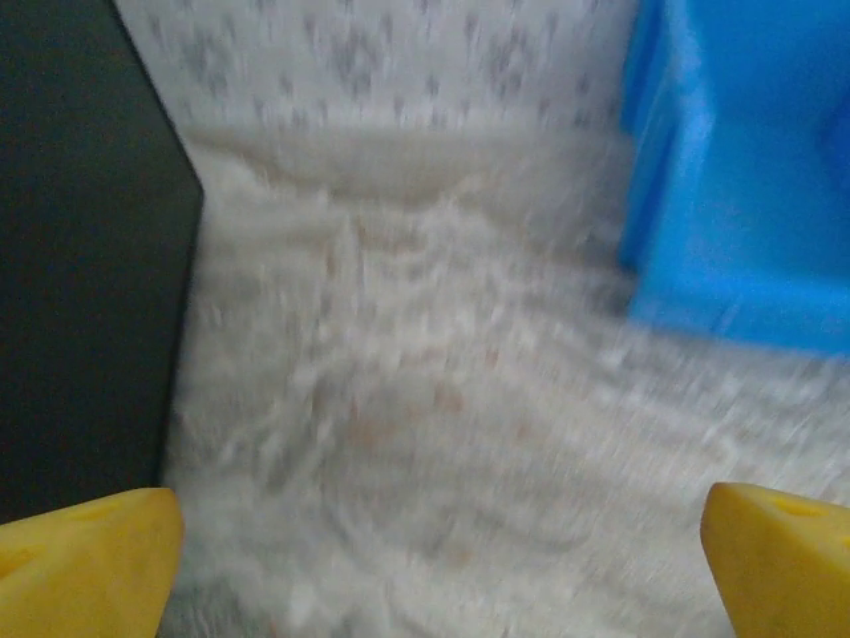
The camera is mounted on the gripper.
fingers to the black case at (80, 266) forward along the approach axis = 10.6 centimetres.
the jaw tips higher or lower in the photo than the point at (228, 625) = Higher.
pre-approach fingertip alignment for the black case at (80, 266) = 12.9 centimetres to the left, then 0.9 centimetres up.
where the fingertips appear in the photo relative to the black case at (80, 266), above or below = Below.
